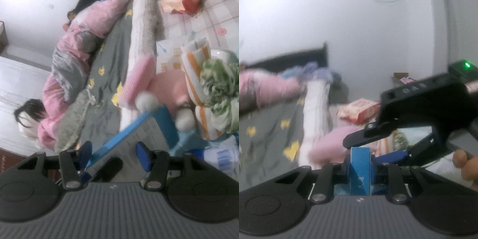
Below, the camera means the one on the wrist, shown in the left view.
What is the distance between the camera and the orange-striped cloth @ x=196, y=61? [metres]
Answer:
around 0.122 metres
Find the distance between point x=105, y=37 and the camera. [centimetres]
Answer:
around 85.5 centimetres
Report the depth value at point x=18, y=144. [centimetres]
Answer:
around 237.4 centimetres
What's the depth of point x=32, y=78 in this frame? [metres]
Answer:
around 2.648 metres
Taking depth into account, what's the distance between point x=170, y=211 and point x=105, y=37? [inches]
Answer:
around 40.5 inches
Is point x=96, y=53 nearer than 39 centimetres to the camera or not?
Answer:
no
